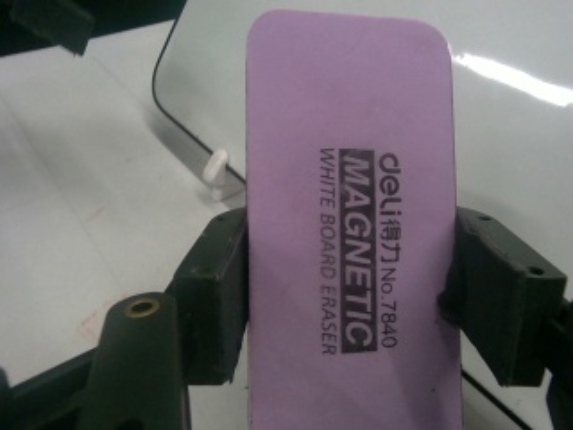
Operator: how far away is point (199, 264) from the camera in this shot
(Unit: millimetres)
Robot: 71 mm
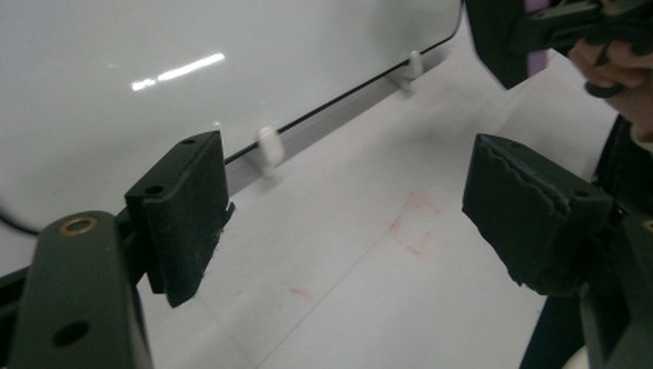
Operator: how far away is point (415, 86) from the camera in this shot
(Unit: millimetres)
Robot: 320 mm
